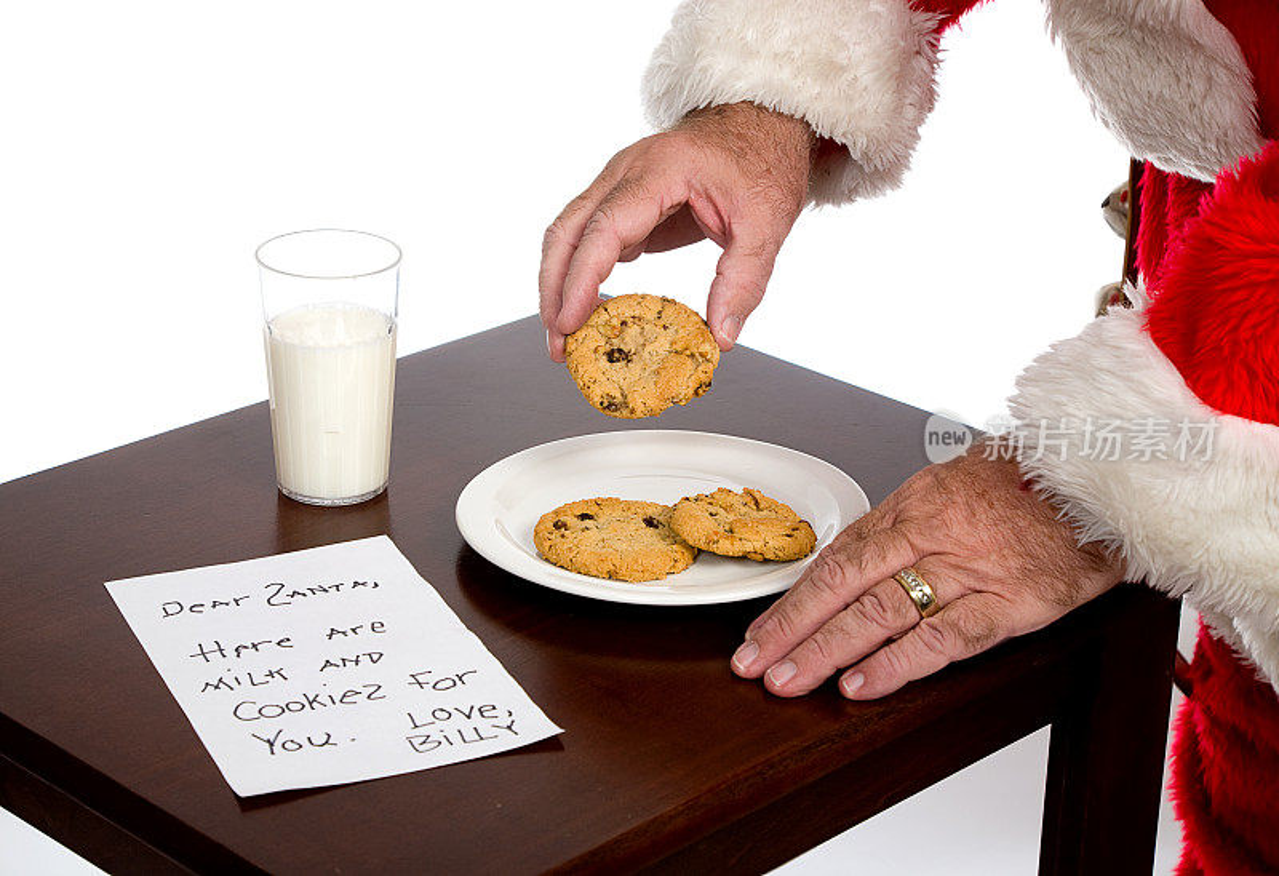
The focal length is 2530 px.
### What is the depth value of the glass of milk located at (x=331, y=360)?
1) 0.57 m 2) 1.25 m 3) 5.92 m 4) 2.72 m
2)

### What is the depth value of the white ceramic plate?
1) 0.55 m 2) 0.85 m 3) 1.32 m
3)

### What is the depth value of the handwritten note located at (x=325, y=667)?
1) 0.26 m 2) 1.13 m 3) 0.54 m 4) 0.12 m
2)

